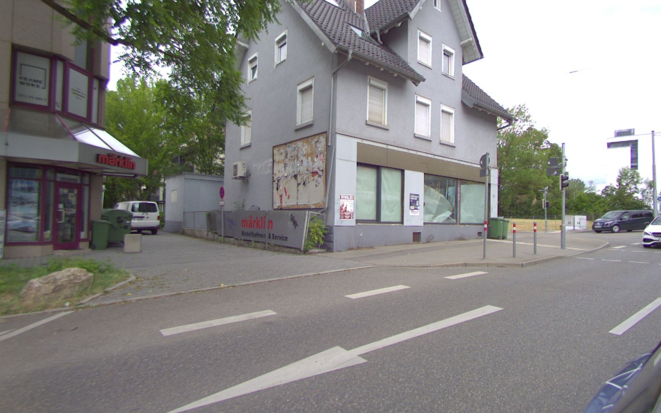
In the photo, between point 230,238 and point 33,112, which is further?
point 230,238

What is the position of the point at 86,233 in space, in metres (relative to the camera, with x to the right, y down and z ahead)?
(-8.60, 0.92, 12.63)

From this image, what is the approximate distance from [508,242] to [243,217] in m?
11.5

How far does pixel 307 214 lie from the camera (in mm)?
11695

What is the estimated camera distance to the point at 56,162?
10.7 m

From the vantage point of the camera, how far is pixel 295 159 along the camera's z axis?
13780 millimetres

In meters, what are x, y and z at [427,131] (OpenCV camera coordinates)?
(4.14, -3.10, 15.30)

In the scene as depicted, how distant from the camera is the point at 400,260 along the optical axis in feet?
33.7

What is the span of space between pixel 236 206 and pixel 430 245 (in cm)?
921

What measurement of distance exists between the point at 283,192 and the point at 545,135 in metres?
62.9

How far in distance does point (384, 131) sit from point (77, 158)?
9917mm

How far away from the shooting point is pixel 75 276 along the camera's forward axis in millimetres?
5967

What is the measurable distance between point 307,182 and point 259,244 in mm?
3048

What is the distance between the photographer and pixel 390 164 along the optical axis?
13.6 meters

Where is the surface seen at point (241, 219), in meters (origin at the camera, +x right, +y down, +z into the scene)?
(-3.81, 0.51, 15.27)

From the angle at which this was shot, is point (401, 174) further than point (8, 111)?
Yes

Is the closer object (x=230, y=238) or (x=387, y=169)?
(x=387, y=169)

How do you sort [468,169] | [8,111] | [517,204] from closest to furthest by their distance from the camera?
[8,111], [468,169], [517,204]

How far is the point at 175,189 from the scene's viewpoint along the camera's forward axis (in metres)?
23.7

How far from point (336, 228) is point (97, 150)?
7734mm

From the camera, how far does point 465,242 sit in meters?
14.7

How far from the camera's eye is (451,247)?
507 inches

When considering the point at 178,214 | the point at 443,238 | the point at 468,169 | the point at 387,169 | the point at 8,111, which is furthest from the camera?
the point at 178,214
